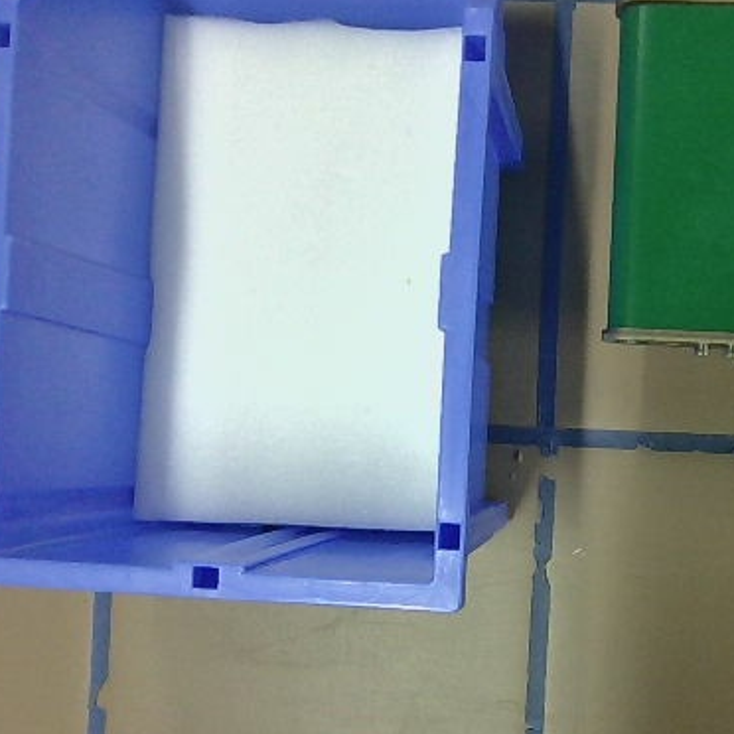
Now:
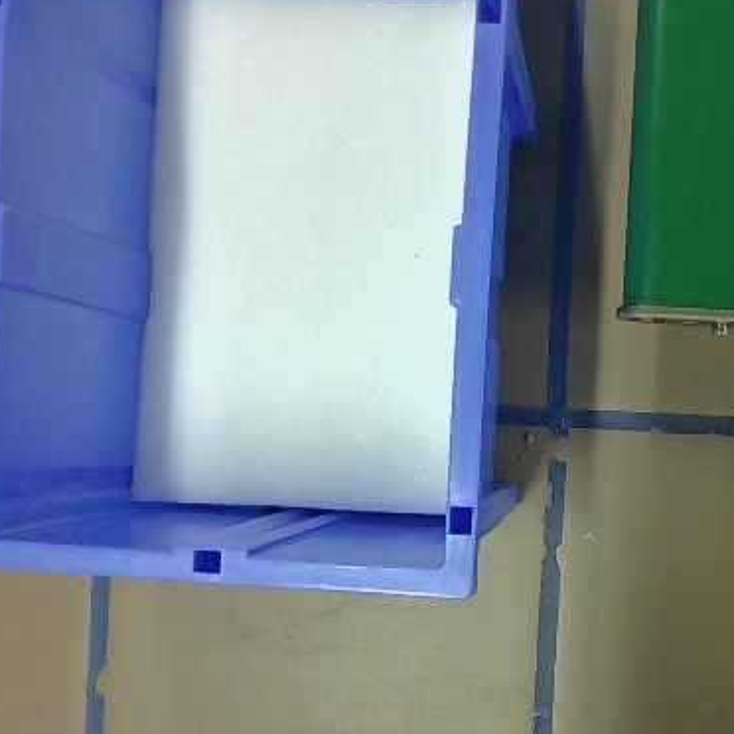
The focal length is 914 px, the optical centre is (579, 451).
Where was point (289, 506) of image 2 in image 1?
[286, 524]
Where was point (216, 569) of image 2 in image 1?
[213, 584]
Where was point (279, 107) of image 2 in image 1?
[275, 139]
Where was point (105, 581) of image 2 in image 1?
[107, 597]
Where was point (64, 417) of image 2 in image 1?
[68, 439]
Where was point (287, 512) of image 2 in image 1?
[284, 529]
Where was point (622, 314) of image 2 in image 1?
[607, 336]
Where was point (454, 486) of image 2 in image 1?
[443, 503]
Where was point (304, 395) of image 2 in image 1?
[300, 416]
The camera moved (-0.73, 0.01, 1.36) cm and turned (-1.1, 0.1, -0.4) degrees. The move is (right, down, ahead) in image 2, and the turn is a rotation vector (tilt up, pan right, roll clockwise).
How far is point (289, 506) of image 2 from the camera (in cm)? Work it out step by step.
Same point in image 1: (286, 524)
Lens distortion: small
Corrected for the turn = (286, 524) rotated by (1.1, -0.1, 0.4) degrees = (284, 504)
Parallax in x = 284 − 289 = -5 px, too small to triangulate
Estimated depth ≈ 44.7 cm
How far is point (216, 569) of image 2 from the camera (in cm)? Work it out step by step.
Same point in image 1: (213, 584)
Lens distortion: small
Corrected for the turn = (213, 584) rotated by (1.1, -0.1, 0.4) degrees = (211, 564)
Parallax in x = 211 − 216 = -5 px, too small to triangulate
Estimated depth ≈ 34.3 cm
